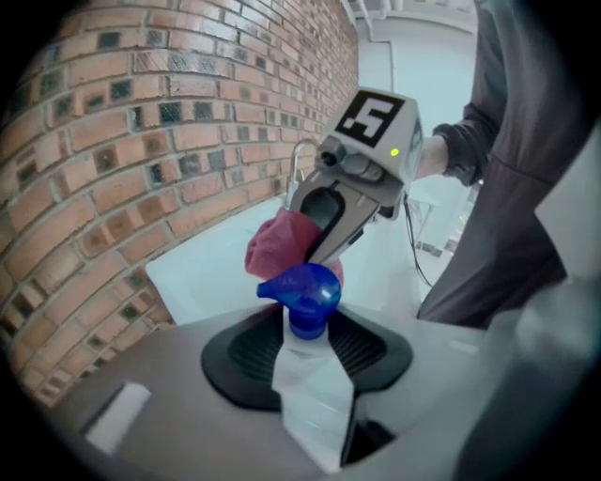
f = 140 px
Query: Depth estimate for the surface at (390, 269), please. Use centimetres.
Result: Approx. 30.1 centimetres
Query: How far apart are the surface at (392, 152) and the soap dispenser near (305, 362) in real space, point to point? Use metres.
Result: Approx. 0.255 metres
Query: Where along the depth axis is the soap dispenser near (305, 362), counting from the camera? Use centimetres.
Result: Approx. 16.0 centimetres
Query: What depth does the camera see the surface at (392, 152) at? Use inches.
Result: Approx. 3.3 inches
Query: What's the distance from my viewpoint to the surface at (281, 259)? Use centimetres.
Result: Approx. 12.7 centimetres
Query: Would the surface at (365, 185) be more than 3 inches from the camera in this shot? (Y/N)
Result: Y
